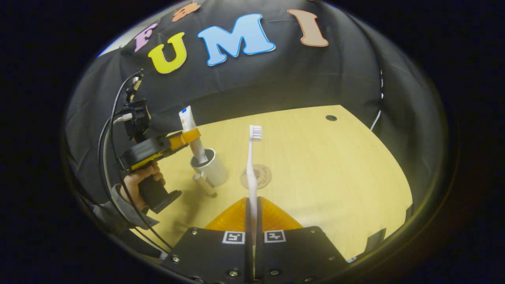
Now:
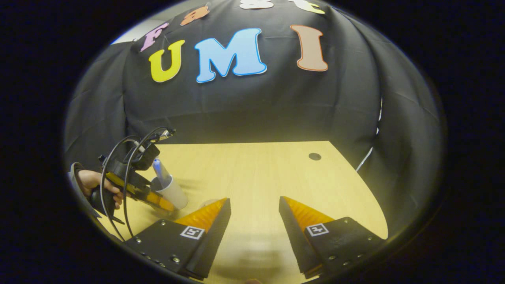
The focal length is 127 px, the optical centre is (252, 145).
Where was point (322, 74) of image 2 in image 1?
[324, 49]
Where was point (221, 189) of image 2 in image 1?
[255, 157]
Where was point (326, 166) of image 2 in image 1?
[343, 126]
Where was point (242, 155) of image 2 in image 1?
[267, 124]
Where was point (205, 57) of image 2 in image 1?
[212, 43]
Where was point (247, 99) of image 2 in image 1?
[261, 75]
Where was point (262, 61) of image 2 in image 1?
[269, 40]
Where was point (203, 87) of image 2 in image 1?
[215, 69]
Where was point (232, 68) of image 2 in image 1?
[242, 49]
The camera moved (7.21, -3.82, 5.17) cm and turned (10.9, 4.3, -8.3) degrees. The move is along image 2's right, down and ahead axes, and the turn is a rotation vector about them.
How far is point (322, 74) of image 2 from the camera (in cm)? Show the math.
In image 1: (324, 49)
Lens distortion: too large to triangulate
Estimated depth ≈ 39.3 cm
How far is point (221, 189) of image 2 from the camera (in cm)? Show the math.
In image 1: (255, 157)
Lens distortion: too large to triangulate
Estimated depth ≈ 35.7 cm
